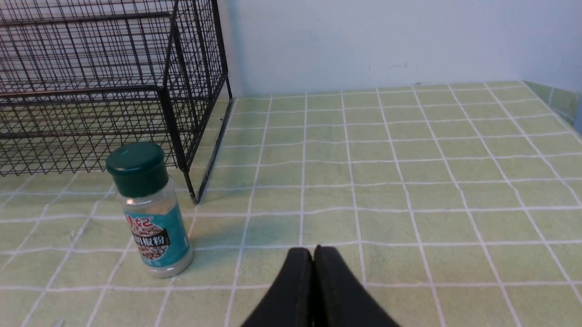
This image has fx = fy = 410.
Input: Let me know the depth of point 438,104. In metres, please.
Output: I'd estimate 0.537 m.
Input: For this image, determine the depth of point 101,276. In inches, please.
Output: Depth: 12.9 in.
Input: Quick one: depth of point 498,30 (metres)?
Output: I'd estimate 0.547 m.
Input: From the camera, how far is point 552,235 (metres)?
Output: Estimated at 0.332 m.
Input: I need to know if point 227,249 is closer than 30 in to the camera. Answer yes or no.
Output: Yes.
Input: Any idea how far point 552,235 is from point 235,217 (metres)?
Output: That's roughly 0.265 m.
